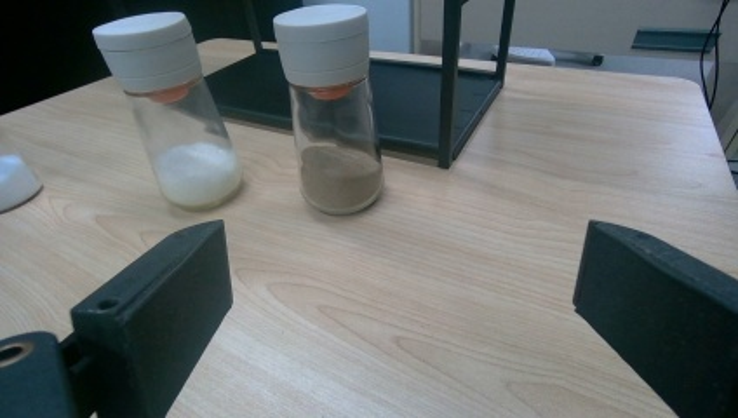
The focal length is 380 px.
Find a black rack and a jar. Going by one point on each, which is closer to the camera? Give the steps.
Black rack: pixel (413, 131), depth ≈ 38.6 cm
Jar: pixel (145, 42), depth ≈ 23.6 cm
Comparison: 23.6 < 38.6
Answer: jar
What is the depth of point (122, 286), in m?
0.063
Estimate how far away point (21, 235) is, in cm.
30.9
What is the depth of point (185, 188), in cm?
30.9
